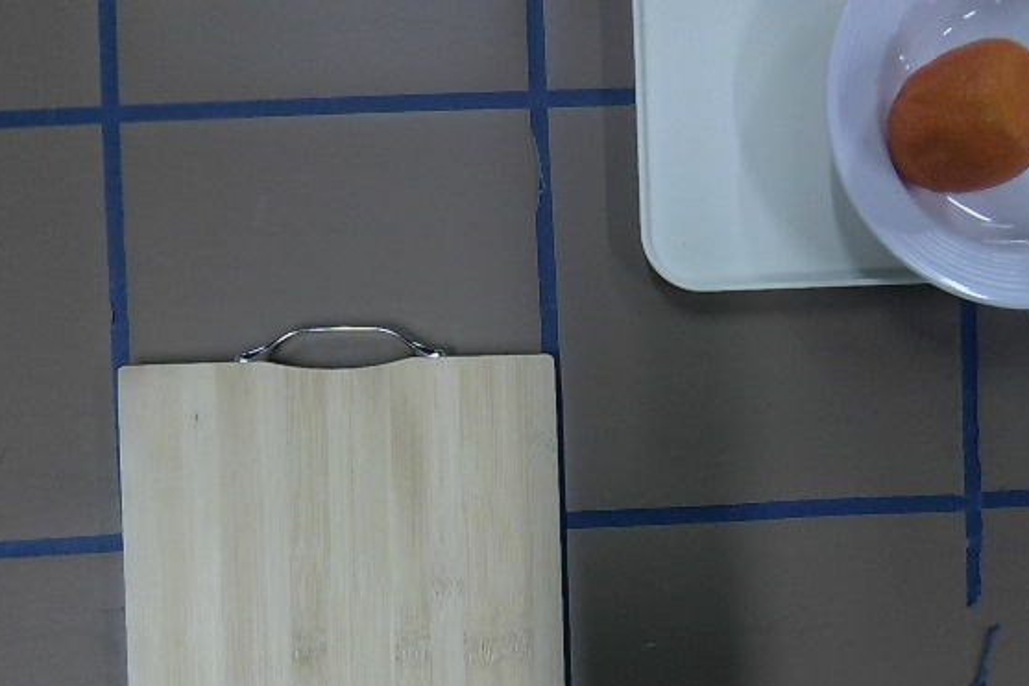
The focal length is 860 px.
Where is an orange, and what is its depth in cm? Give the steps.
Position in the image: (972, 111)
Edge pixels: (947, 53), (992, 186)
Apparent span = √((992 − 947)² + (186 − 53)²) = 140 px
True span ≈ 7.0 cm
Distance = focal length × true span / apparent span = 860 × 7.0 / 140 = 43.0 cm
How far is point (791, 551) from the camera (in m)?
0.49
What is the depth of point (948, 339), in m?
0.49
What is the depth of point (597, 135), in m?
0.48
